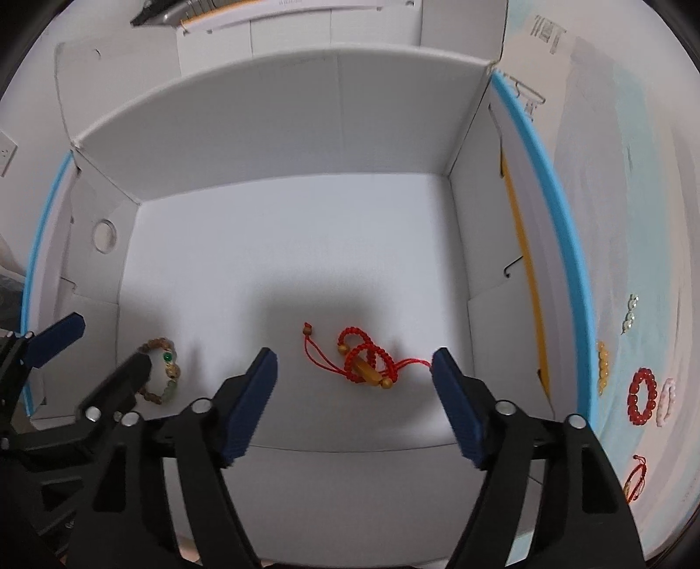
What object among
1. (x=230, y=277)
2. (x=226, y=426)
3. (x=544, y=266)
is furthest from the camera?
(x=230, y=277)

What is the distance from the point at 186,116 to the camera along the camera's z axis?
13.4 centimetres

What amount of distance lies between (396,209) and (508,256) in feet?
0.343

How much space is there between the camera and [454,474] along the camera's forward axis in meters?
0.121

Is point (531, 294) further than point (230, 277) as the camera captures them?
No

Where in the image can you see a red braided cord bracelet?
(365, 361)

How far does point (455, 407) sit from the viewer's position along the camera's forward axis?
3.32 inches

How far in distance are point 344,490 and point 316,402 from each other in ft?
0.233

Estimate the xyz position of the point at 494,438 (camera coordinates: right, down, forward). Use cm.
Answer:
(4.0, 4.5, 6.2)

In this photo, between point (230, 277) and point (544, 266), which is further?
point (230, 277)

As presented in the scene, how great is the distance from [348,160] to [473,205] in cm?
10.5

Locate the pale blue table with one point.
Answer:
[613, 197]

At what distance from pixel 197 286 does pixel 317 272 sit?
105mm

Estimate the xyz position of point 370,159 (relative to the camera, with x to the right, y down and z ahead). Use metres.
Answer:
(0.011, -0.103, 0.203)

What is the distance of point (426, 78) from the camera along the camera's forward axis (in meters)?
0.124

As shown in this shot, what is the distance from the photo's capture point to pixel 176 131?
145mm

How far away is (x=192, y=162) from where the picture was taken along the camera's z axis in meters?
0.181

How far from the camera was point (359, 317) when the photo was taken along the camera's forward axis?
0.189 m

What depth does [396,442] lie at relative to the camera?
168 millimetres
